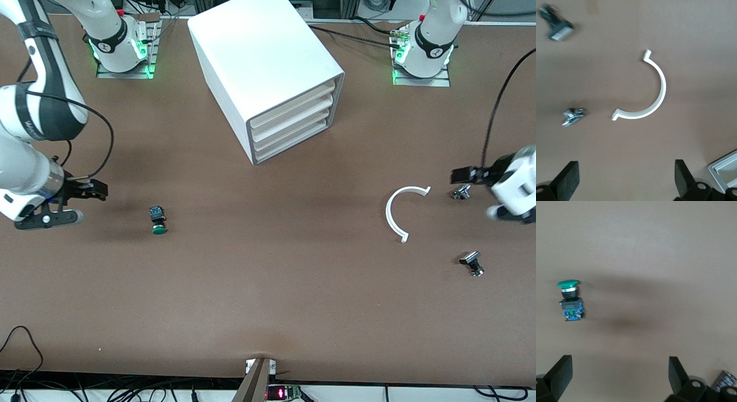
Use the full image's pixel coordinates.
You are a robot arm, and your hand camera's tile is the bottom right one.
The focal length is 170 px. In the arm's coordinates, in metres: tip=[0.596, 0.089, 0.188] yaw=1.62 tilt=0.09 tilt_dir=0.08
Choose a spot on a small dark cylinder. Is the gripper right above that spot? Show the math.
Small dark cylinder: at (725, 379)
Where the gripper would land: (626, 310)
Gap right in the picture ≈ 0.223 m
Gap up in the picture ≈ -0.163 m
Picture right, in the arm's axes = (cos(yaw), sin(yaw)) = (cos(1.62), sin(1.62)) = (-0.049, 0.999)
Picture up, in the arm's axes = (-sin(yaw), cos(yaw)) = (-0.999, -0.049)
Move = gap right * picture right + gap up * picture up = 0.223 * (-0.049, 0.999) + (-0.163) * (-0.999, -0.049) = (0.152, 0.231) m
New position = tip + move = (0.596, 0.089) + (0.152, 0.231) = (0.748, 0.320) m
Distance to move = sqrt(0.152^2 + 0.231^2) = 0.277 m
Lined up (within 0.02 m)? 0.277 >= 0.02, so no
